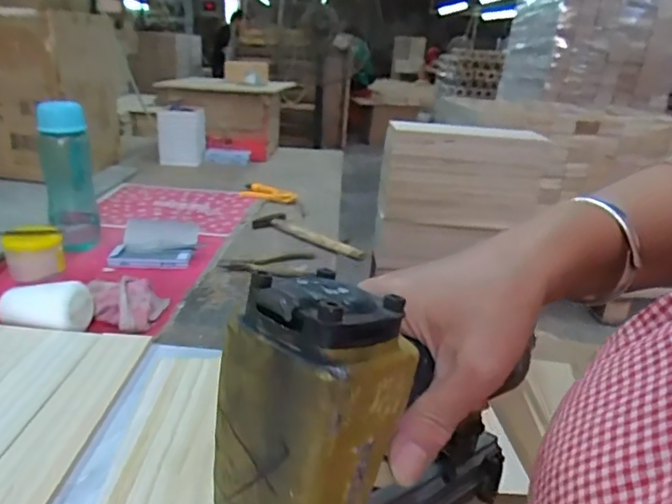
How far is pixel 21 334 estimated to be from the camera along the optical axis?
553 millimetres

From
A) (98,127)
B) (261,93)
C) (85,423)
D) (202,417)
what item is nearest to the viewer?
(202,417)

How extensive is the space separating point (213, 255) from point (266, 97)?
756 millimetres

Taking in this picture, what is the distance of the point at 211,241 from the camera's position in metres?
0.887

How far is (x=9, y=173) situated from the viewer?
1097 mm

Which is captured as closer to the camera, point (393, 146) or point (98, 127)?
point (393, 146)

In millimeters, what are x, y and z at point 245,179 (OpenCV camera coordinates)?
(-265, -211, 1500)

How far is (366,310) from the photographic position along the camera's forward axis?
186mm

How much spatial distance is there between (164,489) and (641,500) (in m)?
0.272

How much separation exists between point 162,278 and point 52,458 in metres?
0.420

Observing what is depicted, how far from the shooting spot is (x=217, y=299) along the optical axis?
2.330 feet

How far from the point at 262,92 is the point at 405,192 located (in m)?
0.724

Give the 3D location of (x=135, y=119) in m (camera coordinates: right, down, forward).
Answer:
(-0.897, -0.590, 2.249)

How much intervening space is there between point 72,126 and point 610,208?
28.84 inches

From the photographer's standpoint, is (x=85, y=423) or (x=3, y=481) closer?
(x=3, y=481)

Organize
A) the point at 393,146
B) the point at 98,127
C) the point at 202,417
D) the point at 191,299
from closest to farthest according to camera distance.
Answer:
the point at 202,417
the point at 191,299
the point at 393,146
the point at 98,127

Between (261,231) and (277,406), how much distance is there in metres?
0.792

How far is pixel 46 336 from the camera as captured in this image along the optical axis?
0.548m

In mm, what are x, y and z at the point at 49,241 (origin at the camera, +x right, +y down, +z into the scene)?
(-414, -15, 720)

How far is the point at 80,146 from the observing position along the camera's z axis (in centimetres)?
79.1

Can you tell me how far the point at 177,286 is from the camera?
82.6 centimetres

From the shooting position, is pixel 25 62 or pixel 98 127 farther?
pixel 98 127

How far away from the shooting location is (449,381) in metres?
0.231
